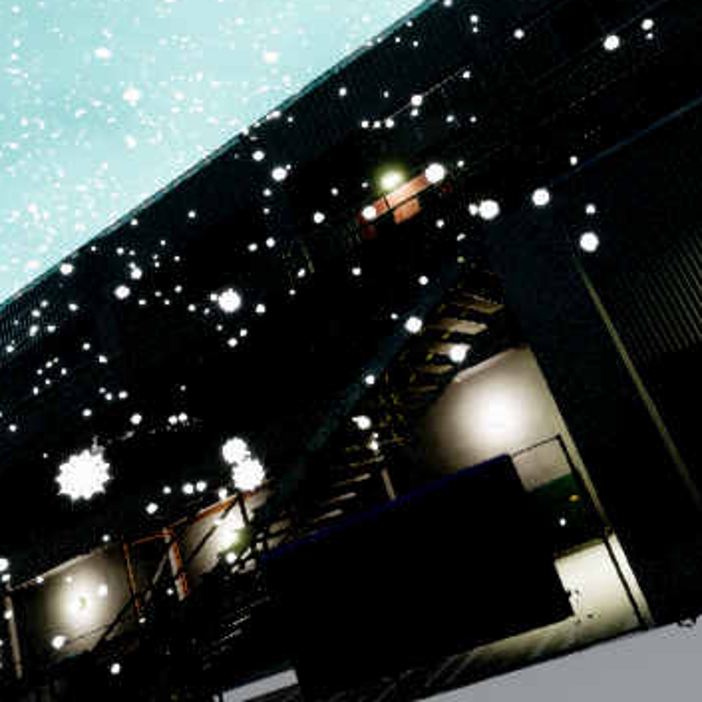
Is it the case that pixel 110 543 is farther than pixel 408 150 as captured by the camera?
Yes

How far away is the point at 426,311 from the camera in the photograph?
28.9 ft

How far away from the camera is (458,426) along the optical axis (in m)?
16.8

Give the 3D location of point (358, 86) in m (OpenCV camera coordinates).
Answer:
(0.27, -8.23, 18.83)

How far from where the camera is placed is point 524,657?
8.24m

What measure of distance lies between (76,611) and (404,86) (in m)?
20.4

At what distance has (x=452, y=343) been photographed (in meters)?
10.5

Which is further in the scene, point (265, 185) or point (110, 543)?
point (110, 543)

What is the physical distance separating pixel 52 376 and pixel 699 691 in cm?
2485

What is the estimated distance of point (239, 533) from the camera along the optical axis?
10.3m

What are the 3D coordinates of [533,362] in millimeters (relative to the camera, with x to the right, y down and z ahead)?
(4658, 219, 15762)

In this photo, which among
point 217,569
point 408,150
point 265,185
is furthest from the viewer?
point 265,185

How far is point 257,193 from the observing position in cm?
2044

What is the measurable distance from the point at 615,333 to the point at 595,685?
11.6 feet

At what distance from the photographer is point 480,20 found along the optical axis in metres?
16.5

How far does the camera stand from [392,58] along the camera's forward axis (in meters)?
18.2

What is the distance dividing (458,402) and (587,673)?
1074 cm

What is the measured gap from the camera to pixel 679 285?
6.94 metres

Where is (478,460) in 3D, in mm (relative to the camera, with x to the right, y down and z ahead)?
(3334, 2686, 16500)

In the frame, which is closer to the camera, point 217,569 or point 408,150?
point 217,569

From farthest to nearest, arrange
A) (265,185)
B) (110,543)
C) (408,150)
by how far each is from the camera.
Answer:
(110,543), (265,185), (408,150)

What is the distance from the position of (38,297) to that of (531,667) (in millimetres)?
24155

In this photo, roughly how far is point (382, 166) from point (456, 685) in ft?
46.0
